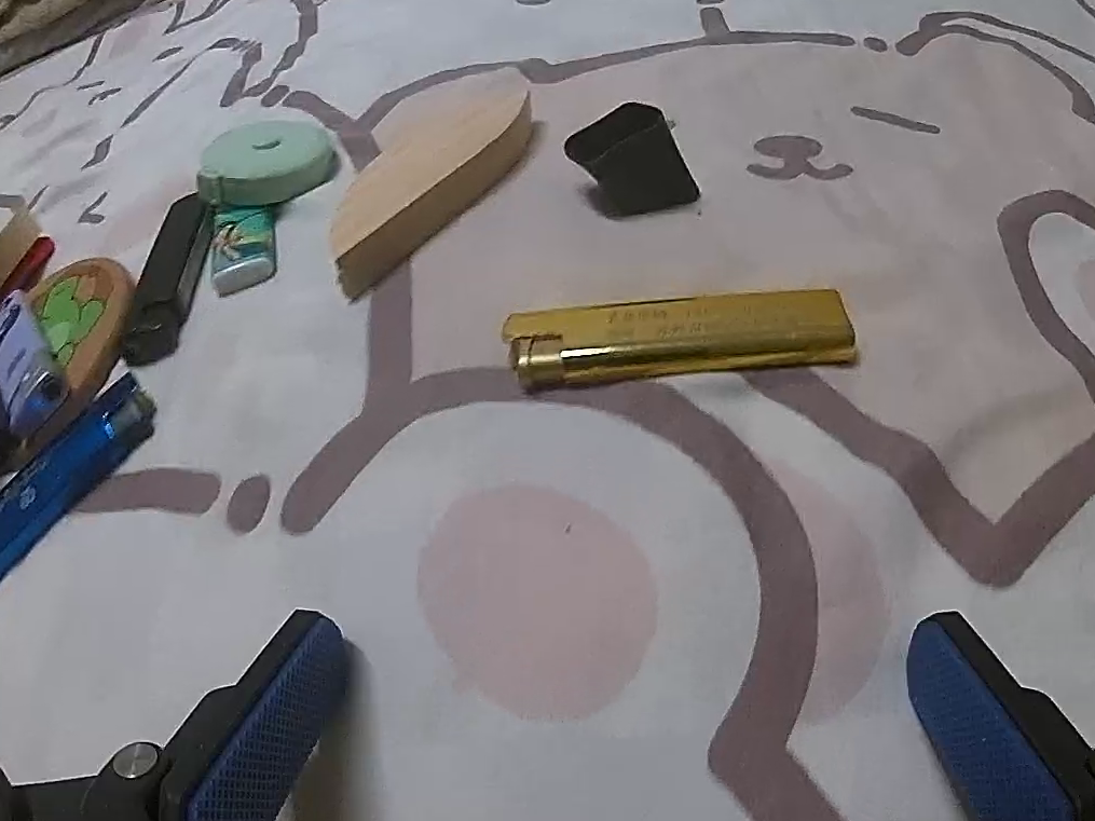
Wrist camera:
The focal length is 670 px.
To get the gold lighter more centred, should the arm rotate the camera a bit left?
no

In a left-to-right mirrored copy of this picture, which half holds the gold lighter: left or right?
left

